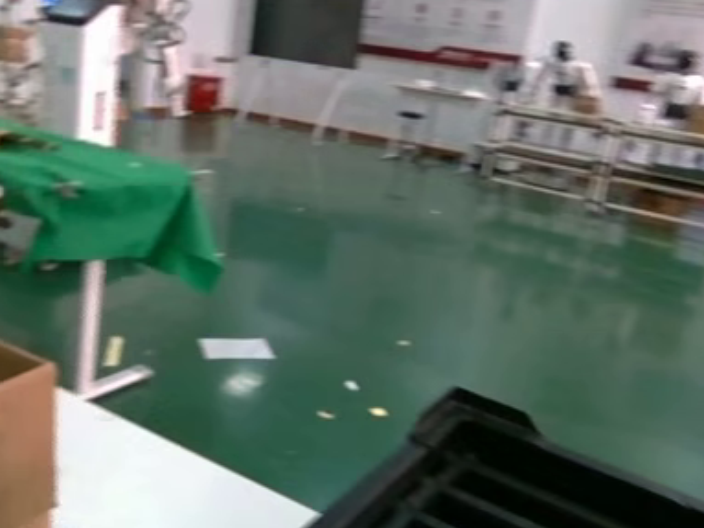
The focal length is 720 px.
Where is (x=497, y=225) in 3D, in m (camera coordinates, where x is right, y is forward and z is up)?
(1.186, 6.034, 0.321)

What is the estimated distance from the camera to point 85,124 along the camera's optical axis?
10.478 ft

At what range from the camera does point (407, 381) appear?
276.0cm

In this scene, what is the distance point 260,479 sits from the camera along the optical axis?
1.962m

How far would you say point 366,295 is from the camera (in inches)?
145.41

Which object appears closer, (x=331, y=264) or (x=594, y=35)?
(x=331, y=264)

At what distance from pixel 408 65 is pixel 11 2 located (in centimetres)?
424.8

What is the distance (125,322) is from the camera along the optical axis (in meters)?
2.828

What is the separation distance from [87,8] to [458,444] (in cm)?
318.3

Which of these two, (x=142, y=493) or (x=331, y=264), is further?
(x=331, y=264)

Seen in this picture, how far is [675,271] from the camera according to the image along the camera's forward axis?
5451mm

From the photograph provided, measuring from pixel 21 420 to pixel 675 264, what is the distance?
19.226ft

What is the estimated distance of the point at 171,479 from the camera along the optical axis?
26.10 inches

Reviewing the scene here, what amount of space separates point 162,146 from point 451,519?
22.486ft

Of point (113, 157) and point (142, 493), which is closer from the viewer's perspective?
point (142, 493)

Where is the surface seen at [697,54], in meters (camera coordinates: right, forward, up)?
(3.227, 6.900, 1.967)

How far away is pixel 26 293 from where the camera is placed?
9.763ft

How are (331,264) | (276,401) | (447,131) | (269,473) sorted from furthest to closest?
(447,131)
(331,264)
(276,401)
(269,473)

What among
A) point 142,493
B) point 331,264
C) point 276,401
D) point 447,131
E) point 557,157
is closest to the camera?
point 142,493

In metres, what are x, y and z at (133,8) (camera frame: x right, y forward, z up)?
(-1.021, 3.267, 1.193)

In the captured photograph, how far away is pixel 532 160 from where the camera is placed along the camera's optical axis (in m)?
7.287

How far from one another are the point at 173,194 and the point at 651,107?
5.933 meters

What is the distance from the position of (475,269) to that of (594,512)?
4.130m
